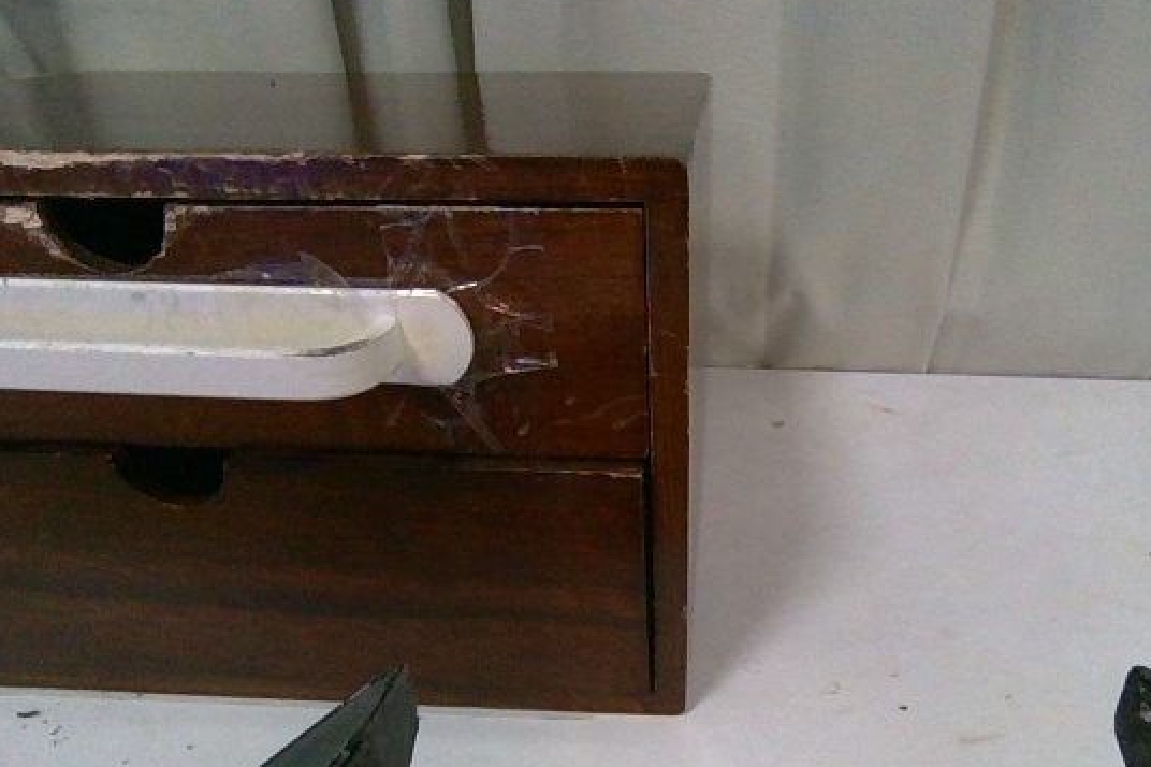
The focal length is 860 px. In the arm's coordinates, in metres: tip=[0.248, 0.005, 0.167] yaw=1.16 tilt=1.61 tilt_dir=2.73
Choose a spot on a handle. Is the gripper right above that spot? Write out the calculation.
Handle: at (65, 334)
Where the gripper would land: below the picture
Error right in the picture ≈ -0.189 m
Error up in the picture ≈ 0.163 m
Picture right, in the arm's axes = (cos(yaw), sin(yaw)) = (cos(1.16), sin(1.16)) = (0.399, 0.917)
Picture up, in the arm's axes = (-sin(yaw), cos(yaw)) = (-0.917, 0.399)
Move = error right * picture right + error up * picture up = -0.189 * (0.399, 0.917) + 0.163 * (-0.917, 0.399) = (-0.225, -0.108) m
Target = tip + move = (0.248, 0.005) + (-0.225, -0.108) = (0.023, -0.103) m
Length of the move = sqrt((-0.225)^2 + (-0.108)^2) = 0.250 m
Lined up (within 0.02 m)? 0.250 >= 0.02, so no
